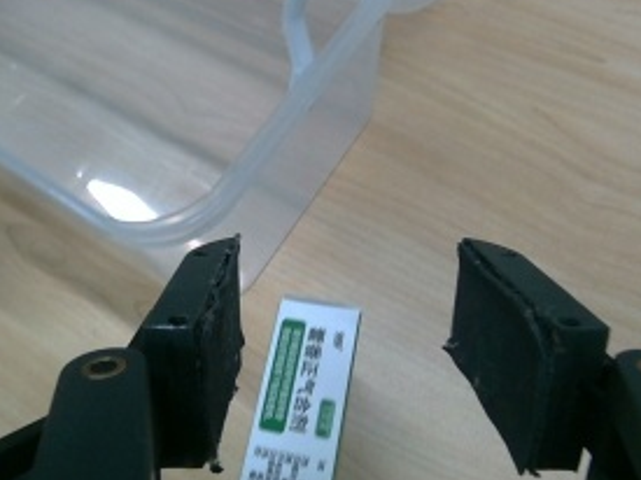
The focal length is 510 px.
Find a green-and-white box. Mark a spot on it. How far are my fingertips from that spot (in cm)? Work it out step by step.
Where the fingertips would meet: at (344, 274), depth ≈ 11.2 cm
Green-and-white box: at (290, 460), depth ≈ 14.9 cm
Forward = object depth − fingertip depth = 14.9 − 11.2 = 3.7 cm
Right of the fingertips ≈ -1.3 cm
Down from the fingertips ≈ 5.7 cm
Total distance = √(forward² + right² + down²) = √(3.7² + (-1.3)² + 5.7²) = 6.9 cm
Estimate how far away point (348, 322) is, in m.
0.165
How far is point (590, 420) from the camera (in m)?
0.071
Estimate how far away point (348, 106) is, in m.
0.276
